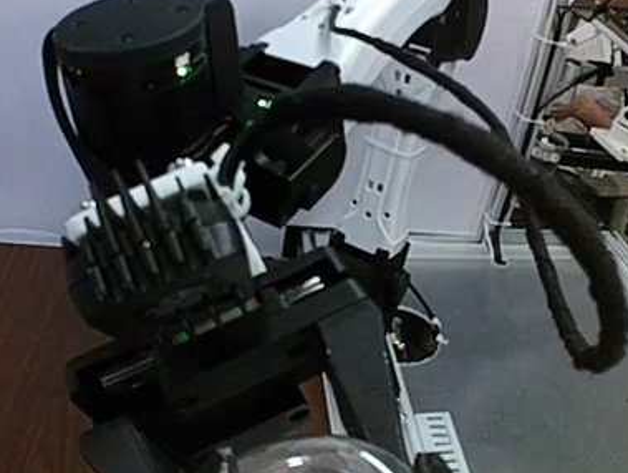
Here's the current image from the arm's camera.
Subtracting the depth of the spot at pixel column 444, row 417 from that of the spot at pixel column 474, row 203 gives twenty-five centimetres.
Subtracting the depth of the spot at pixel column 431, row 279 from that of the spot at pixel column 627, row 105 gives forty-one centimetres.
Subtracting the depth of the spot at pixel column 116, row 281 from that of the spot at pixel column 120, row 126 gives eight centimetres.
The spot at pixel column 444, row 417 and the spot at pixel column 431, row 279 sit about twenty-four centimetres from each other.
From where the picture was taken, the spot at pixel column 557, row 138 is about one hundred four centimetres away.
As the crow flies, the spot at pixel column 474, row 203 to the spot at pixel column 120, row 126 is seventy centimetres.
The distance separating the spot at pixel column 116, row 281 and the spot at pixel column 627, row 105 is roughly one hundred thirty-six centimetres.
